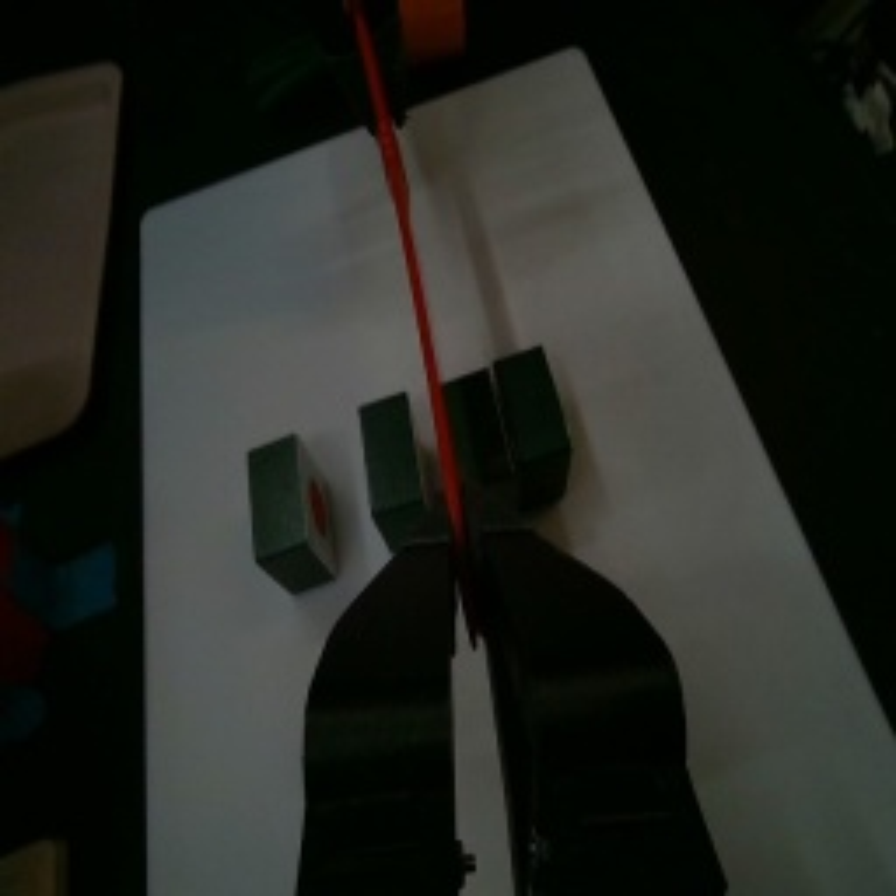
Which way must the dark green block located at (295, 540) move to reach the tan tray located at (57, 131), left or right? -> Left
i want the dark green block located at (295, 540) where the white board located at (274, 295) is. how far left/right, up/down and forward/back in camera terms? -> 2.9 centimeters left, 8.2 centimeters up, 6.5 centimeters forward
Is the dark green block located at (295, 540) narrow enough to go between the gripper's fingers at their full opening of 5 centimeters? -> Yes
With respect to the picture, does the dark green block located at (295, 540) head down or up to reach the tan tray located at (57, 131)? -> Up
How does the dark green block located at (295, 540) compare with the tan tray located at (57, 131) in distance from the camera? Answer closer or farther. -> Closer
